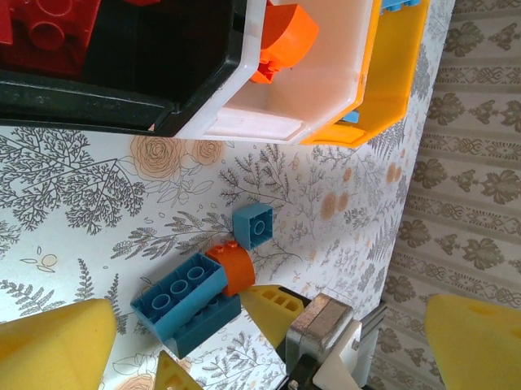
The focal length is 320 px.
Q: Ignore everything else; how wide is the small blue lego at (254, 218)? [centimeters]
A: Approximately 3.6 cm
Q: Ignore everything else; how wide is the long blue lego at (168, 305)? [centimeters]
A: Approximately 3.6 cm
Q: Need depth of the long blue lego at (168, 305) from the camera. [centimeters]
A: Approximately 22.1 cm
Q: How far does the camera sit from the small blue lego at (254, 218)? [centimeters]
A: Approximately 28.1 cm
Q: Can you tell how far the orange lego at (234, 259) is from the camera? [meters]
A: Approximately 0.262 m
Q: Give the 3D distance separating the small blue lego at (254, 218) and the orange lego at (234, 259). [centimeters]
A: Approximately 4.1 cm
